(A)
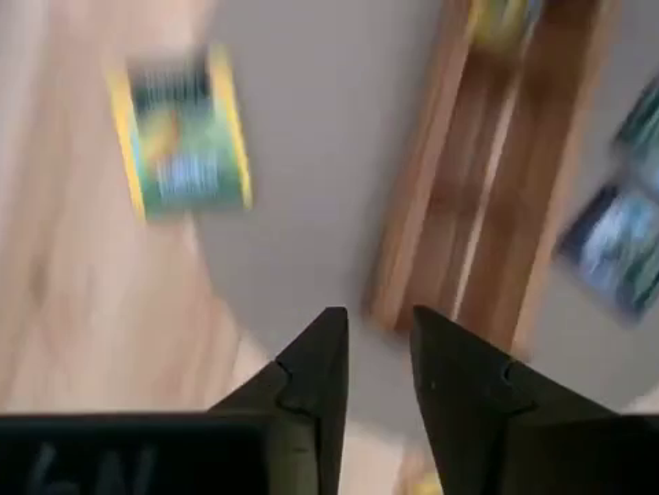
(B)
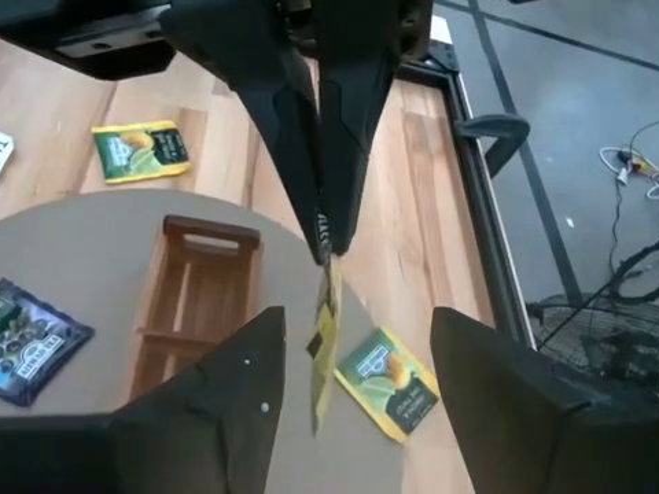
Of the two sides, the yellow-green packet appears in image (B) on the left.
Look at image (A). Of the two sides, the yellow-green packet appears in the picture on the left.
